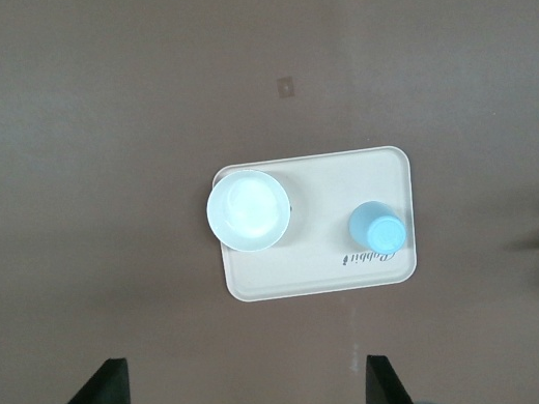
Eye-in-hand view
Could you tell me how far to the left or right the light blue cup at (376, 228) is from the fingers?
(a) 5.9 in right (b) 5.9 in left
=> (a)
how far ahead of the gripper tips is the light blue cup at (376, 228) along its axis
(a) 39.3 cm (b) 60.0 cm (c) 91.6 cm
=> (a)
